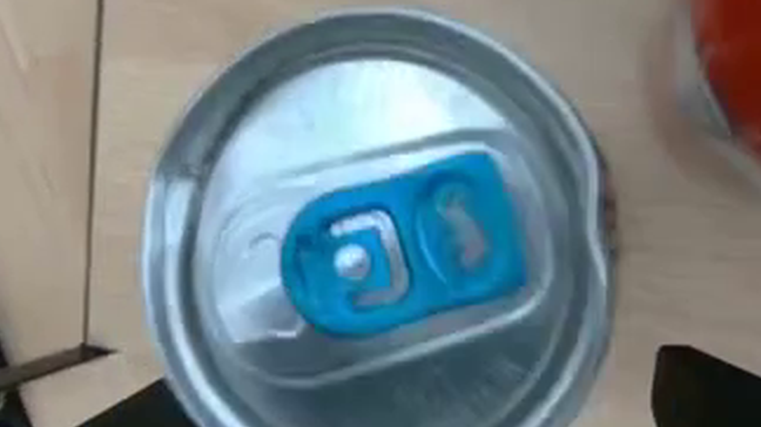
Does pointing the jaws straight at the can at 376,263 require an upward or a downward shift in the gripper camera image? Answer: up
what's the side-to-side gap from the fingers to the can at 376,263
I need it in cm. Number only. Count right as positive. Answer: -1.1
How far is the can at 376,263 from me, looking through this camera in cm? Number only. Answer: 8.5
